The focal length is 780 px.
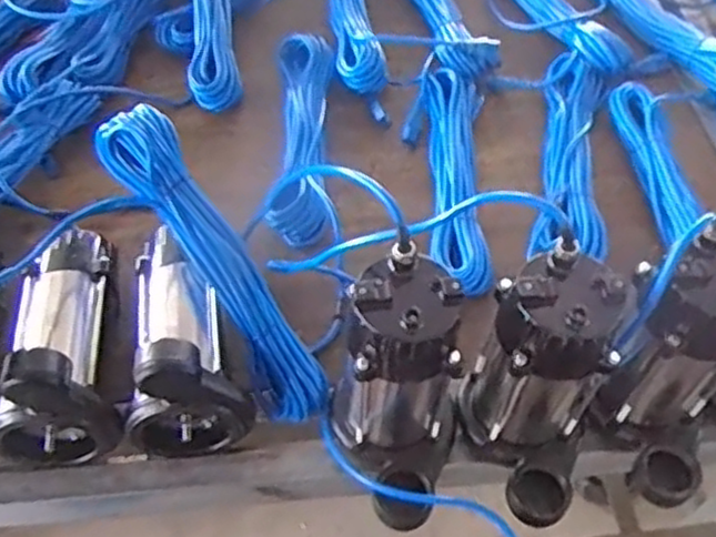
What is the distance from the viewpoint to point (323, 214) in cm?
91.5

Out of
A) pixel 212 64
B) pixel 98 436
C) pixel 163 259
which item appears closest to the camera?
pixel 98 436

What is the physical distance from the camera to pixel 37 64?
0.98m

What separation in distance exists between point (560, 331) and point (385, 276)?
5.58 inches

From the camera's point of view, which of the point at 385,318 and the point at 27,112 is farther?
the point at 27,112

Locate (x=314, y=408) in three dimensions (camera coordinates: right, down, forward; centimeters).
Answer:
(-4.4, 14.2, 78.2)

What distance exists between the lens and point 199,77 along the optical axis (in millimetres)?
1005

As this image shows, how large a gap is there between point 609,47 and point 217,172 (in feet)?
1.86

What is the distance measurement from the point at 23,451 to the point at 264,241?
0.34 m

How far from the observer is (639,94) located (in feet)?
3.37

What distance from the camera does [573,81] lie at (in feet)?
3.42

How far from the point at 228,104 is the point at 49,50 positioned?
0.794 feet

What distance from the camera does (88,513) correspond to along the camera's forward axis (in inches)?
29.31

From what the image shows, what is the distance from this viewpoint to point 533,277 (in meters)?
0.62

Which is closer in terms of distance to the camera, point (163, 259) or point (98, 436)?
point (98, 436)

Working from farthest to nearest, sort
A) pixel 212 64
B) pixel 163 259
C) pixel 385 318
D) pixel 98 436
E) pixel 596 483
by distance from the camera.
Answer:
pixel 596 483
pixel 212 64
pixel 163 259
pixel 98 436
pixel 385 318

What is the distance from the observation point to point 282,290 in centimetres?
92.6

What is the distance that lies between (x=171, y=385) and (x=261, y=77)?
54.8 centimetres

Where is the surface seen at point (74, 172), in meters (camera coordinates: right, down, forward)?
(-0.364, -0.123, 0.981)

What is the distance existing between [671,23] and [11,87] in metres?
0.94

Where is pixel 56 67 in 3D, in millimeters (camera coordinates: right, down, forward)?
(-391, -261, 988)

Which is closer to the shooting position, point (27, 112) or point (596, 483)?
point (27, 112)

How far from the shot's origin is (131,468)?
29.71 inches
